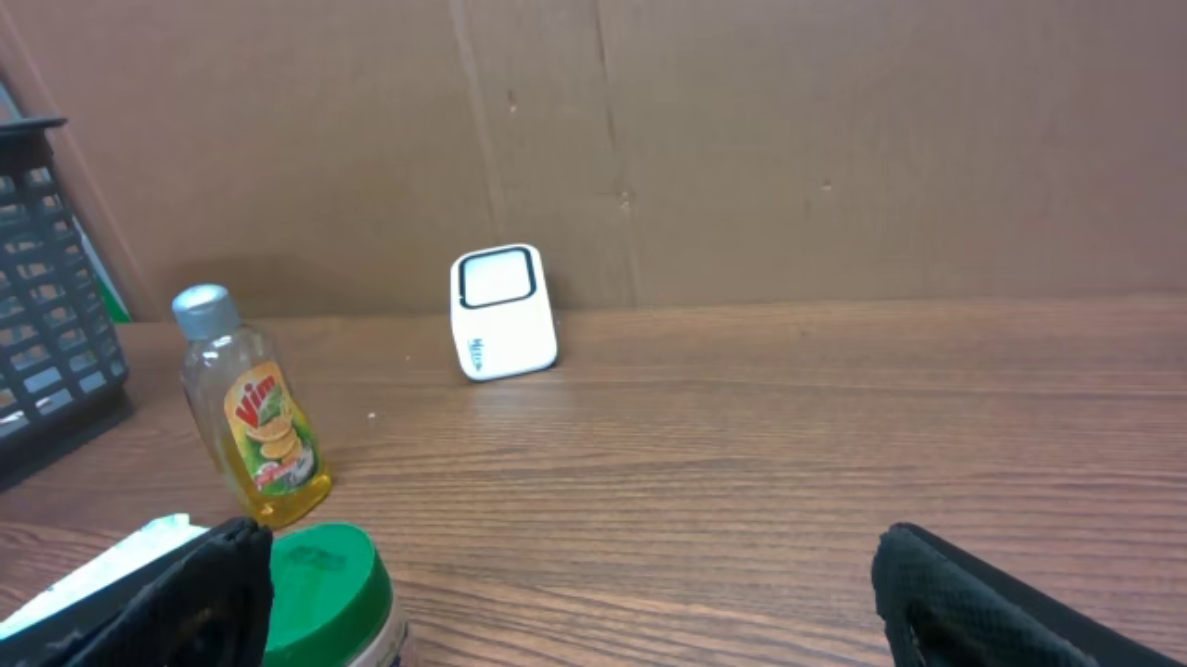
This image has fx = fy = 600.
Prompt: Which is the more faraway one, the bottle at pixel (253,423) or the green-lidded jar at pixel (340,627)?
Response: the bottle

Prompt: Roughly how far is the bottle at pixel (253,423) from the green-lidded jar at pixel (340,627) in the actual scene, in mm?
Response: Approximately 202 millimetres.

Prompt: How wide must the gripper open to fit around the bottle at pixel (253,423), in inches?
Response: roughly 2.5 inches

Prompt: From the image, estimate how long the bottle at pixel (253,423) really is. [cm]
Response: 16.5 centimetres or so.

